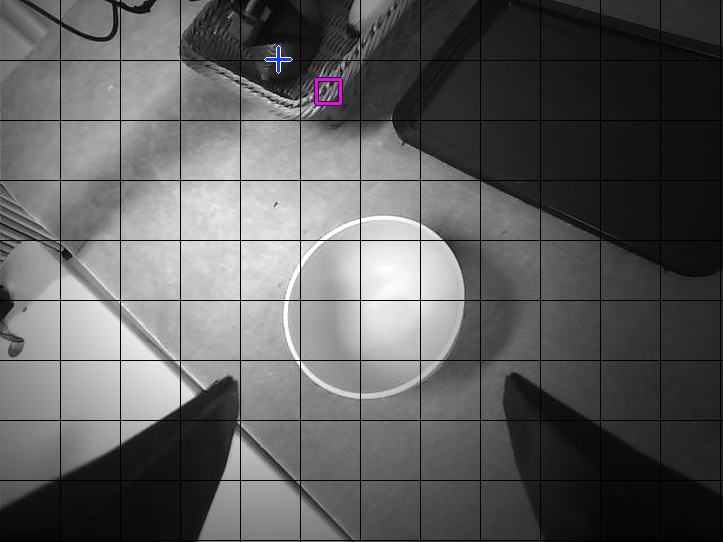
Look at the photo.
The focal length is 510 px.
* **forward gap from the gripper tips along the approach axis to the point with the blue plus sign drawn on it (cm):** 38.0
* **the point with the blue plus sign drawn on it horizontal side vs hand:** left
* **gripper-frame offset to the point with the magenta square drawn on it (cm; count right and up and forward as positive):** (-3.2, 5.9, 30.6)
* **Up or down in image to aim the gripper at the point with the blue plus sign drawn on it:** up
